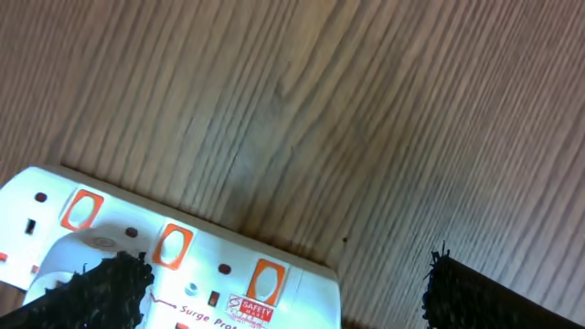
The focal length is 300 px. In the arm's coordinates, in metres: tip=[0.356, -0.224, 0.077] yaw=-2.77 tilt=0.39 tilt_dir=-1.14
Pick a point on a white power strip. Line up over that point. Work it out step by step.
White power strip: pixel (232, 284)
Going straight down, the gripper lands at: (293, 215)
Offset right in the picture ≈ -0.031 m
Offset up in the picture ≈ -0.033 m
Picture right, in the arm's axes = (cos(yaw), sin(yaw)) = (cos(-2.77), sin(-2.77)) = (-0.932, -0.363)
Picture up, in the arm's axes = (-sin(yaw), cos(yaw)) = (0.363, -0.932)
Move = offset right · picture right + offset up · picture up = -0.031 · (-0.932, -0.363) + (-0.033) · (0.363, -0.932) = (0.017, 0.042) m
Goal = tip + move = (0.356, -0.224) + (0.017, 0.042) = (0.373, -0.182) m
Distance to move = √(0.017² + 0.042²) = 0.045 m
Lined up already (within 0.02 m)? 0.045 ≥ 0.02, so no
